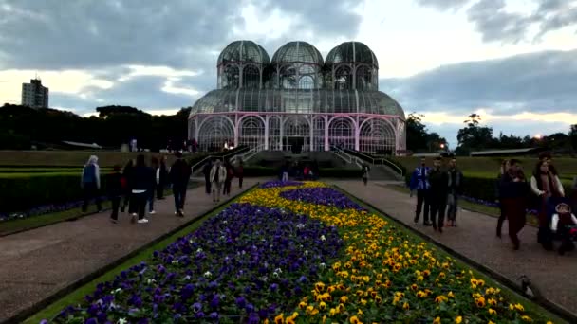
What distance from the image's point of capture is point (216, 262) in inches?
288

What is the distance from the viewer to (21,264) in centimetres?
705

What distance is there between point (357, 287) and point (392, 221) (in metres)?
7.76

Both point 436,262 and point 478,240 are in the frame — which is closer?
point 436,262

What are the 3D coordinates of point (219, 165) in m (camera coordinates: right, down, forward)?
(-2.78, 0.13, 18.30)

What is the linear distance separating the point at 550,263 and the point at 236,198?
541 inches

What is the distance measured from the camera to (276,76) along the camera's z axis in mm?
66250

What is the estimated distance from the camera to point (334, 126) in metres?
57.7

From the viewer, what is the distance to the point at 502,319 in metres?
4.91

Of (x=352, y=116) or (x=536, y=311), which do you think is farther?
(x=352, y=116)

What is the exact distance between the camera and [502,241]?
10.0m

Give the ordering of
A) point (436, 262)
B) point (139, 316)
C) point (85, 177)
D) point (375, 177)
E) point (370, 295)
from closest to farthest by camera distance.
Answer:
point (139, 316) → point (370, 295) → point (436, 262) → point (85, 177) → point (375, 177)

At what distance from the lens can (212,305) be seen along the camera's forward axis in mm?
4961

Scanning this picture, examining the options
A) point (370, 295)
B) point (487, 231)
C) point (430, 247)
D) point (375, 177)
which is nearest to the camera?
point (370, 295)

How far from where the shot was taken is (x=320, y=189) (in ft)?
74.5

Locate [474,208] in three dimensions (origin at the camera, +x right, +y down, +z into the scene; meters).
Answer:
(7.04, 1.77, 17.12)

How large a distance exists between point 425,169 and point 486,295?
264 inches

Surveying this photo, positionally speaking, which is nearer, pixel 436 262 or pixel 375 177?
pixel 436 262

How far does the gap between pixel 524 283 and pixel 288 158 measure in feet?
142

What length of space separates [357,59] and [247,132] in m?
20.7

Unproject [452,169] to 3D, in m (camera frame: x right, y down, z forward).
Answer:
(4.47, 0.19, 12.39)

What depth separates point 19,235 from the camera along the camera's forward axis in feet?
32.6

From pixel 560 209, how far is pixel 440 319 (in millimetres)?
5372
